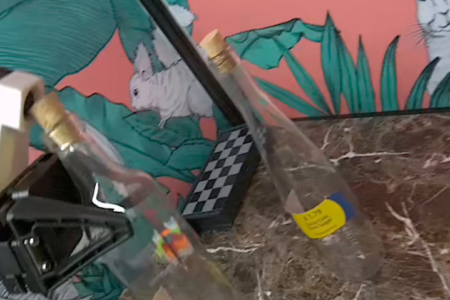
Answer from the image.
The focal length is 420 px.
Q: need width of the bottle at (311,186)
A: My estimate is 55mm.
Q: From this vantage point, how far off is the yellow label at (320,223)?
A: Depth: 472mm.
